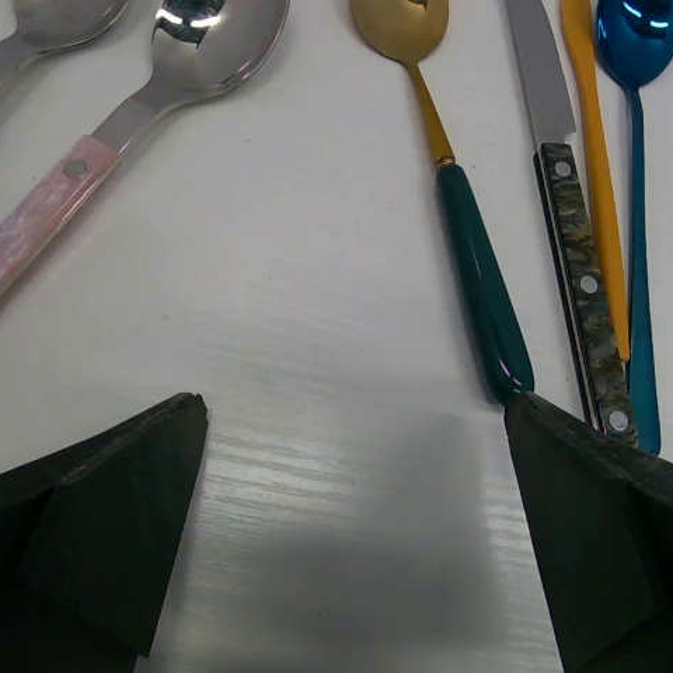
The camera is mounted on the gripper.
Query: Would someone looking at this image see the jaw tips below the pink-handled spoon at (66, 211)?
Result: Yes.
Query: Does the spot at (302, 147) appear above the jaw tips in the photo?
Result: Yes.
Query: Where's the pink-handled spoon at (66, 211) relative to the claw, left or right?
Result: Left.
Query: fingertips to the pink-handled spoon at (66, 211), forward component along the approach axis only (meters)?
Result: Approx. 0.051 metres.
